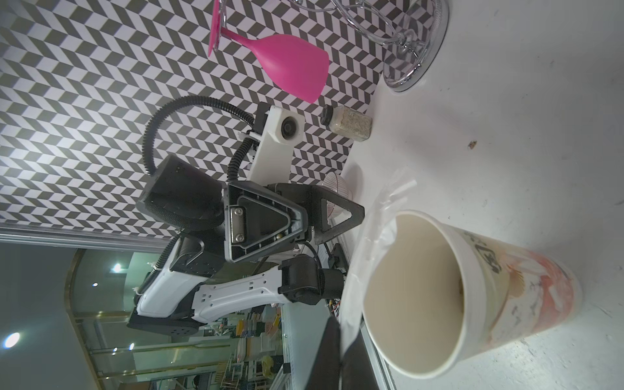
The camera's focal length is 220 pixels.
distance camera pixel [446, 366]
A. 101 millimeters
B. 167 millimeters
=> A.
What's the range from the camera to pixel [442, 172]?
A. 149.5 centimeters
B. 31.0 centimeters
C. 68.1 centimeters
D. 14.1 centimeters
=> B.
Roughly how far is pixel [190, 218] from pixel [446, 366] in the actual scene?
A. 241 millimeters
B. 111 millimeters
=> A.
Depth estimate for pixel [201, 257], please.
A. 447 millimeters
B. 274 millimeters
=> B.
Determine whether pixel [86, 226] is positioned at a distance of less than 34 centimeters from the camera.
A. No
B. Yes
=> A.
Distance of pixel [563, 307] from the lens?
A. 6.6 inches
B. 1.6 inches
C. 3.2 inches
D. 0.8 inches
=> A.
